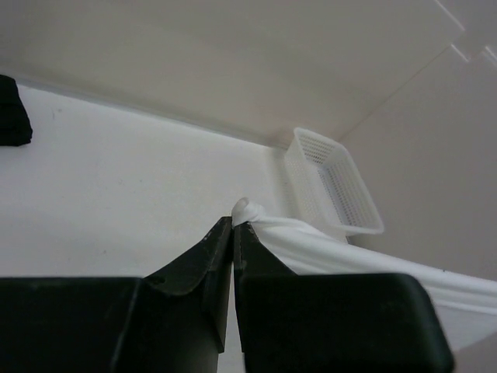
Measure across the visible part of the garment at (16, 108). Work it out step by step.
Actual span ≈ 10.3 cm
Edge pixels: (16, 85), (16, 145)
Apparent span = 145 - 85 = 60 px
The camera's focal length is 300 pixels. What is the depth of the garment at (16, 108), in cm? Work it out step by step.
Depth = focal length · actual span / apparent span = 300 · 10.3 / 60 = 51.5 cm
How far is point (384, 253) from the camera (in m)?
0.89
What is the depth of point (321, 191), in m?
1.00
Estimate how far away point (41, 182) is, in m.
0.52
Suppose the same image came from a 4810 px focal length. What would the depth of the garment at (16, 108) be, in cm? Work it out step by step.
Depth = focal length · actual span / apparent span = 4810 · 10.3 / 60 = 825.7 cm
